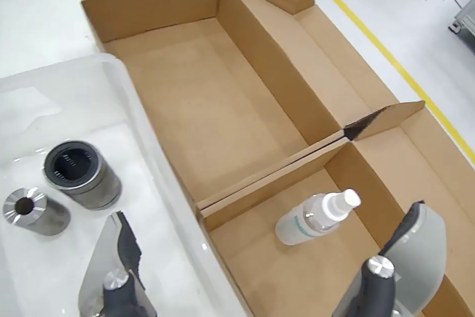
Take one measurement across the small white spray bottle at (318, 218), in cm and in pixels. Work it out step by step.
Actual size ≈ 3.8 cm
Edge pixels: (307, 198), (327, 233)
Size in pixels = √((327 - 307)² + (233 - 198)²) = 40 px
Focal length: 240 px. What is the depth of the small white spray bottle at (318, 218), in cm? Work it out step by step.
Distance from the camera = focal length · actual size / size in pixels = 240 · 3.8 / 40 = 22.8 cm
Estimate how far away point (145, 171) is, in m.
0.301
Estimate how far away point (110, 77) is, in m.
0.248
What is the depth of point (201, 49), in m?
0.382
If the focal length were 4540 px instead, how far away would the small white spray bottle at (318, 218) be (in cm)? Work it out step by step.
Distance from the camera = focal length · actual size / size in pixels = 4540 · 3.8 / 40 = 431.3 cm
